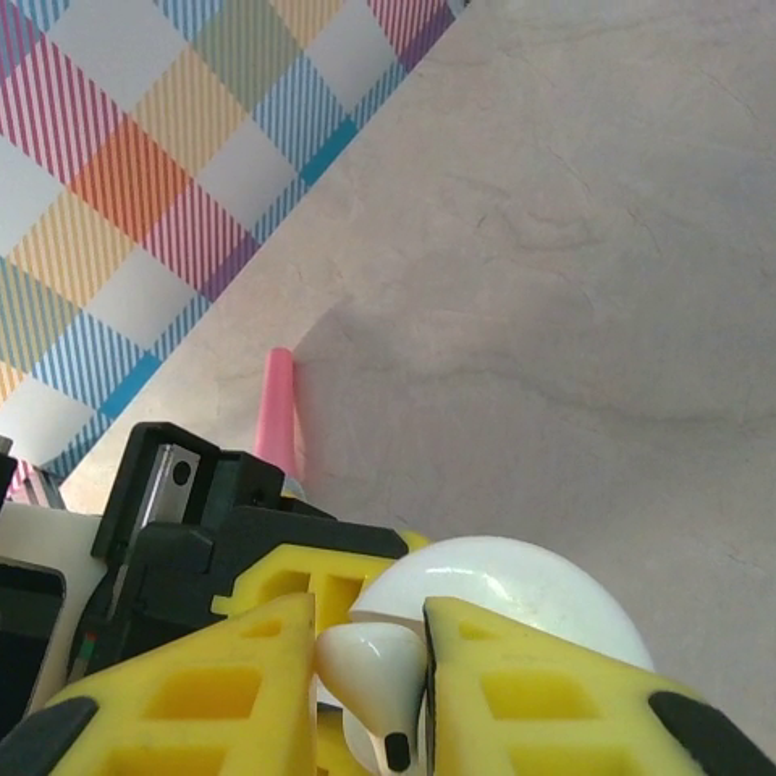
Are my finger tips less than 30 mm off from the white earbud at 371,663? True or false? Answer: True
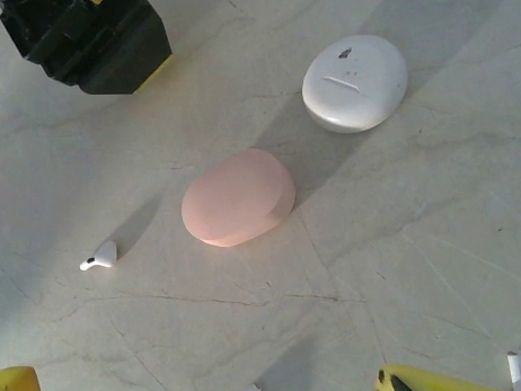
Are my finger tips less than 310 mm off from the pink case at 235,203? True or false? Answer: True
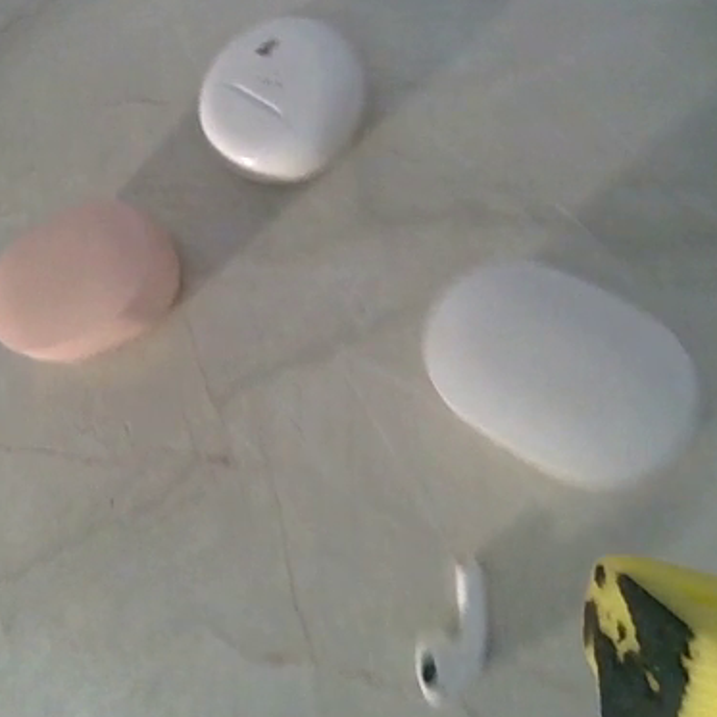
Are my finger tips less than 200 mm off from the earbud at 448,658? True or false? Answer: True
